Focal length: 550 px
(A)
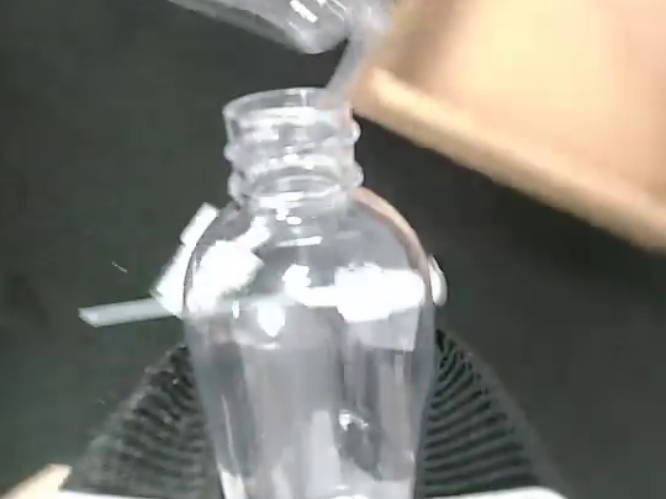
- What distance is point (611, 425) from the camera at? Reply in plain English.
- The camera sees point (611, 425) at a depth of 0.258 m.
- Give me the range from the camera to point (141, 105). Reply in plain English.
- The distance from the camera to point (141, 105) is 0.220 m.
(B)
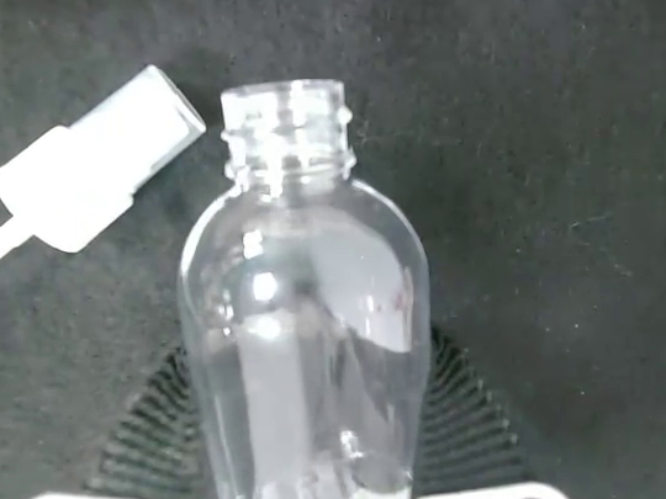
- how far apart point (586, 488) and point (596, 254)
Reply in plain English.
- A string stretched from point (586, 488) to point (596, 254) would measure 0.071 m.
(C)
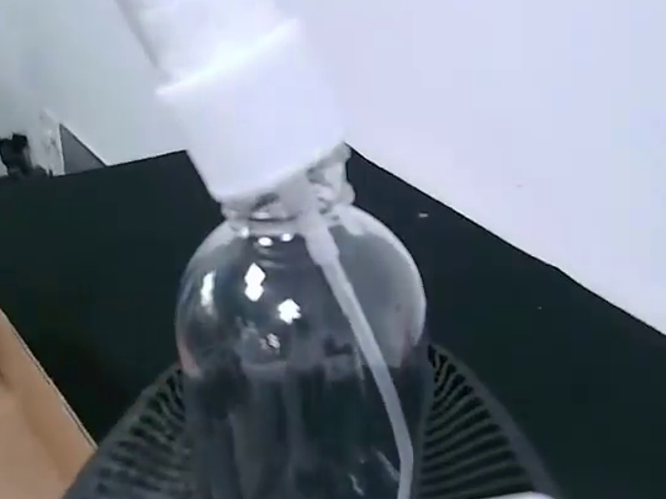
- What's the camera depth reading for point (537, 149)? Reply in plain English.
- Point (537, 149) appears at a camera distance of 0.415 m.
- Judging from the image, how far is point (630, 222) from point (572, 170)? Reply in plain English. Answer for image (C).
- A straight line from point (630, 222) to point (572, 170) would be 0.055 m long.
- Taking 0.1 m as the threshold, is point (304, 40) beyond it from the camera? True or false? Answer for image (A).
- true
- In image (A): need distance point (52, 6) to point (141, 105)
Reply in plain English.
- The distance separating point (52, 6) and point (141, 105) is roughly 0.045 m.
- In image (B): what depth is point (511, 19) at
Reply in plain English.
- The z-distance from the camera to point (511, 19) is 0.131 m.
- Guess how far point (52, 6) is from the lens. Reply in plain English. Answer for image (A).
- Point (52, 6) is at a depth of 0.212 m.
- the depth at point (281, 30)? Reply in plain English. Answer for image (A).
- The camera sees point (281, 30) at a depth of 0.222 m.
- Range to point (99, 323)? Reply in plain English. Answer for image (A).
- Point (99, 323) is at a depth of 0.229 m.
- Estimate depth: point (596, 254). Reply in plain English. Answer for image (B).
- Point (596, 254) sits 0.142 m from the camera.
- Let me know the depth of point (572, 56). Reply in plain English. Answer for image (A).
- Along the camera's viewing axis, point (572, 56) is 0.240 m out.
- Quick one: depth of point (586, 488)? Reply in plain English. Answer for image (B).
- Point (586, 488) appears at a camera distance of 0.158 m.
